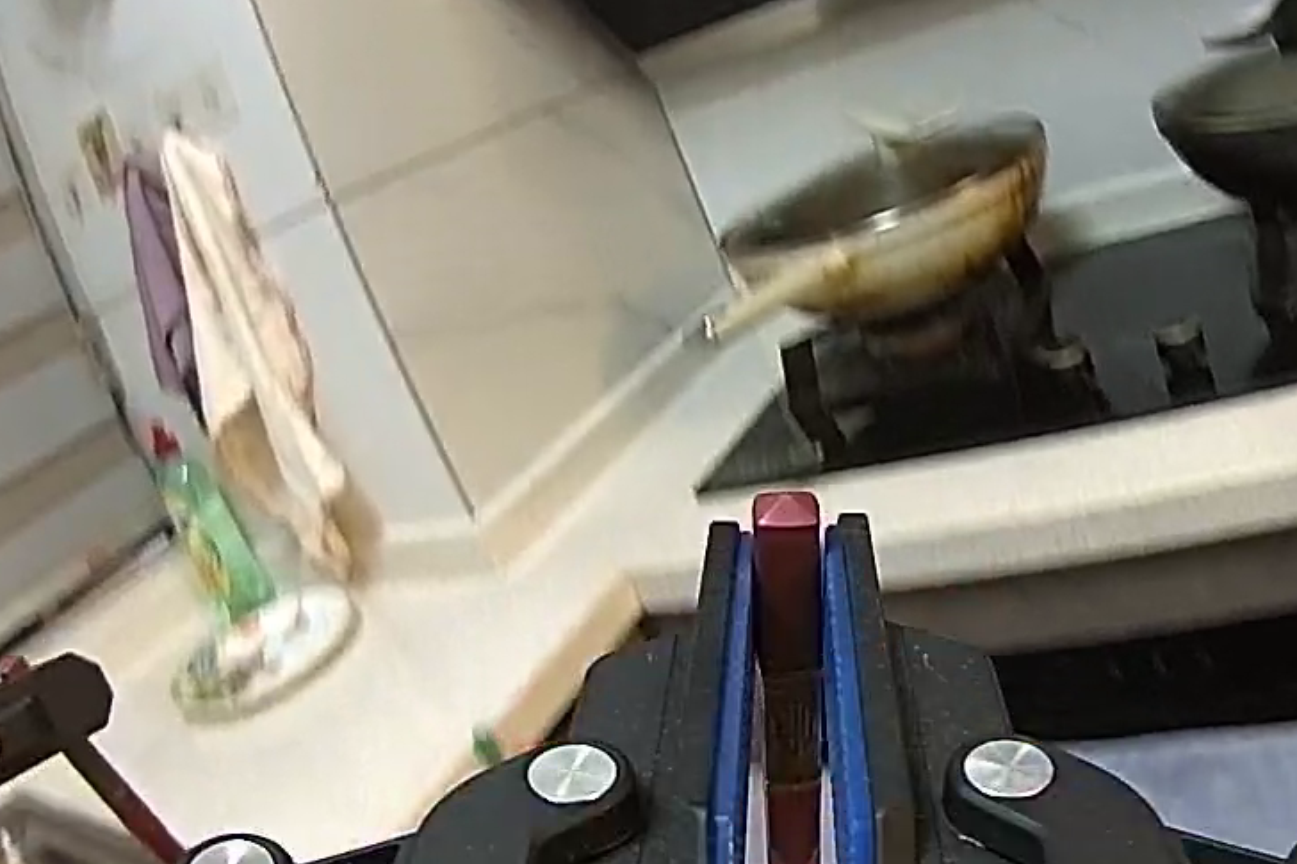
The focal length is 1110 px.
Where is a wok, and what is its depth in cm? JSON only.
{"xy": [898, 225], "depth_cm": 90.6}
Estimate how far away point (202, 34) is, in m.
0.85
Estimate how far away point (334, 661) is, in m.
0.86
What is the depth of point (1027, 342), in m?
1.00
